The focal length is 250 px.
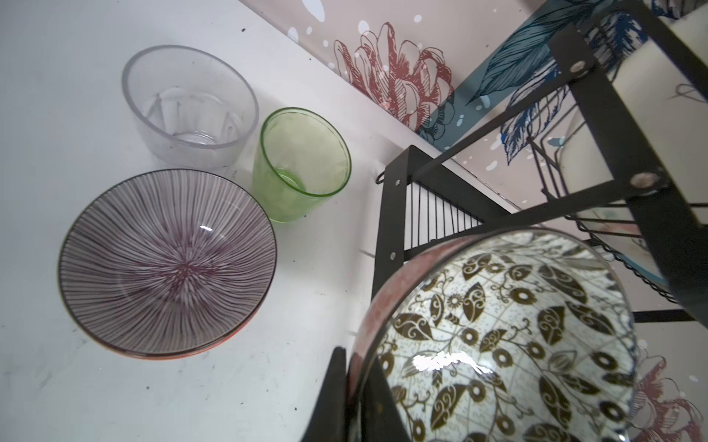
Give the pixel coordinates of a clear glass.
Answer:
(187, 107)

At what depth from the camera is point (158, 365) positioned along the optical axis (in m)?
0.184

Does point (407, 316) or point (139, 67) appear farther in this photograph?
point (139, 67)

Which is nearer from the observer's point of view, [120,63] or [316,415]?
[316,415]

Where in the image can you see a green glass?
[302,168]

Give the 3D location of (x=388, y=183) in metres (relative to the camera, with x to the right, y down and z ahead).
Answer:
(0.048, -0.042, 0.340)

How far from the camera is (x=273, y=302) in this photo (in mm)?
241

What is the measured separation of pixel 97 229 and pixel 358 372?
0.174 meters

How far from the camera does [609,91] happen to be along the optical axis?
154 mm

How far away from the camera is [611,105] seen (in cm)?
15.0

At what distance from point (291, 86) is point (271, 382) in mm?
340

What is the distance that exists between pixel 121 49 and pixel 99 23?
0.031 metres

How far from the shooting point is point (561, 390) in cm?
11.5

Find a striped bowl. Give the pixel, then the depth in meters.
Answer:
(164, 263), 0.184 meters

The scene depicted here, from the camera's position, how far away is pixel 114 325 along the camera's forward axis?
5.40 inches

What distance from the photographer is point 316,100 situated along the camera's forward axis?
14.62 inches

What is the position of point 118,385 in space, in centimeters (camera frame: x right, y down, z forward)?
(-16.0, 10.9, 17.0)

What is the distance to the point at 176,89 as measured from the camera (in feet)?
0.672

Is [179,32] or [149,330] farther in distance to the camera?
[179,32]

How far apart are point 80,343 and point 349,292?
21.7 cm
